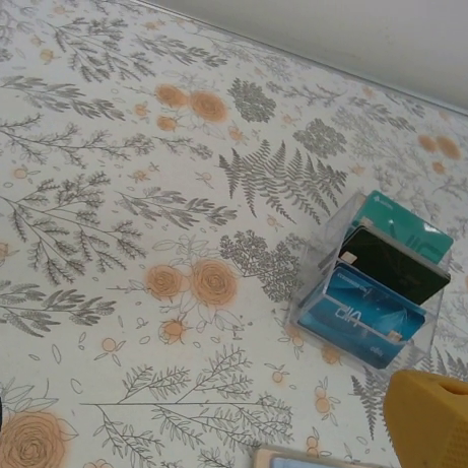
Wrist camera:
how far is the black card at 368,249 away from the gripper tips about 0.273 metres
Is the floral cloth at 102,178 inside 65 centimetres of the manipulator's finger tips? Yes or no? yes
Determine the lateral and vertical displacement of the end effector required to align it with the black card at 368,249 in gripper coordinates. 0.145 metres right, then 0.070 metres down
